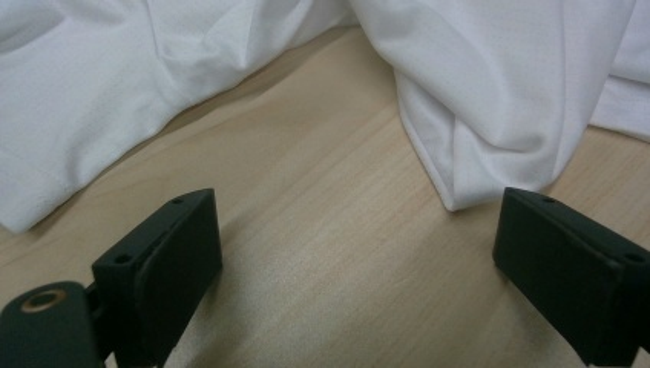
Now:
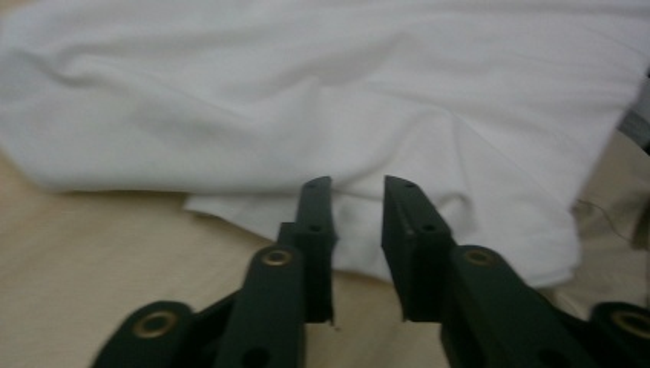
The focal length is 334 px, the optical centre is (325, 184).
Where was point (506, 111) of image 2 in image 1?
out of view
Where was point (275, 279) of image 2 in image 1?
on the gripper
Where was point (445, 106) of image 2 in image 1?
out of view
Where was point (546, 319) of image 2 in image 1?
on the gripper
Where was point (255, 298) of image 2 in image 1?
on the gripper
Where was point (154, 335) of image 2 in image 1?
on the gripper
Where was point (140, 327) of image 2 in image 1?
on the gripper
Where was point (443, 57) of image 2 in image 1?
out of view
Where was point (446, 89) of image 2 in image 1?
out of view
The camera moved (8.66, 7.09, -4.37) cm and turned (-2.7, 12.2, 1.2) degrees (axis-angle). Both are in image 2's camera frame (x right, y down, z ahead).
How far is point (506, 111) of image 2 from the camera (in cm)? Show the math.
Match in image 1: out of view, so can't triangulate
Estimated depth ~ 18.6 cm
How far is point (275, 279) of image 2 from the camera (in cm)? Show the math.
Match in image 1: it moves with the camera, so can't triangulate
Estimated depth ~ 6.4 cm
